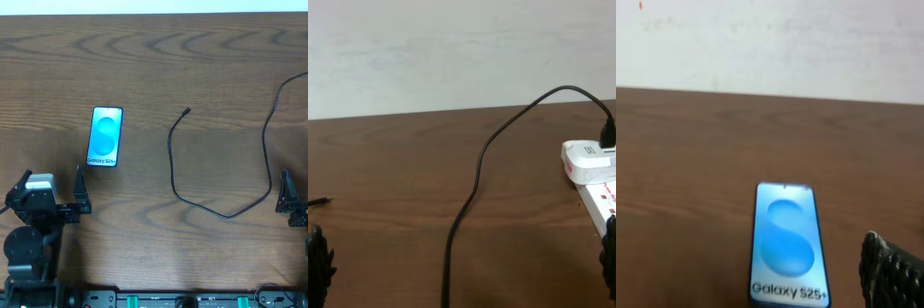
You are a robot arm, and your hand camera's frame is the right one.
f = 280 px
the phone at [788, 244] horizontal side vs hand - right
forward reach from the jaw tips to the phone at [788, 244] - 154 mm
